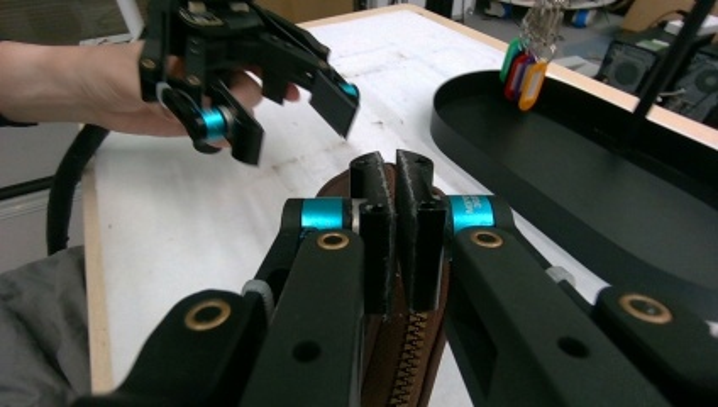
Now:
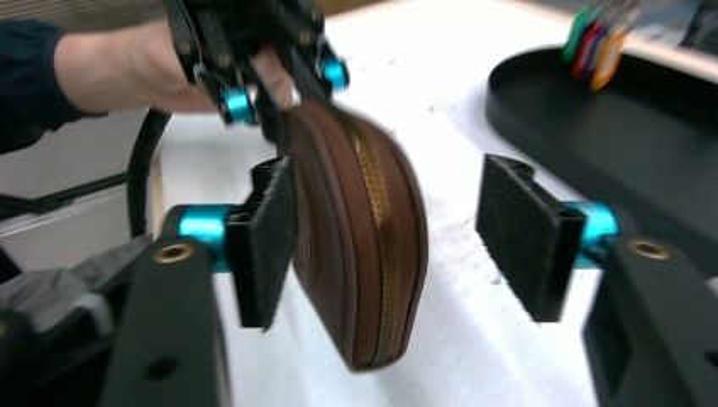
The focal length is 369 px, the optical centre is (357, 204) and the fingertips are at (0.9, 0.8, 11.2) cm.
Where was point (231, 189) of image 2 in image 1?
[176, 200]
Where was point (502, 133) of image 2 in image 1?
[442, 148]
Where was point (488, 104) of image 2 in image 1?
[433, 120]
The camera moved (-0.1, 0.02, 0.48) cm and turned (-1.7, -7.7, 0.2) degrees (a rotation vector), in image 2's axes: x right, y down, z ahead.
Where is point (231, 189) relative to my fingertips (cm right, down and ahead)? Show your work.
In image 1: (176, 200)
Lens distortion: small
With the camera's turn undone = (176, 200) rotated by (1.7, 7.7, -0.2) degrees = (234, 190)
Shift in x = 234 - 231 = 3 px, too small to triangulate
Depth by eye ~ 30.8 cm
Right of the camera = (x - centre x) * depth / focal length = (231 - 357) * 30.8 / 369 = -10.5 cm
Down from the camera = (y - centre y) * depth / focal length = (189 - 204) * 30.8 / 369 = -1.3 cm
Offset = (right, down, depth) - fingertips = (-10.5, -1.3, 30.8) - (0.9, 0.8, 11.2) = (-11.4, -2.1, 19.6) cm
Is that point where the fingertips would close? no
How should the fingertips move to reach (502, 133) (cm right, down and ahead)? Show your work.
In image 1: (442, 148)
Lens distortion: small
With the camera's turn undone = (442, 148) rotated by (1.7, 7.7, -0.2) degrees = (497, 134)
Shift in x = 497 - 502 = -5 px, too small to triangulate
Depth by eye ~ 30.6 cm
Right of the camera = (x - centre x) * depth / focal length = (502 - 357) * 30.6 / 369 = 12.0 cm
Down from the camera = (y - centre y) * depth / focal length = (133 - 204) * 30.6 / 369 = -5.9 cm
Offset = (right, down, depth) - fingertips = (12.0, -5.9, 30.6) - (0.9, 0.8, 11.2) = (11.1, -6.7, 19.4) cm
Is that point where the fingertips would close? no
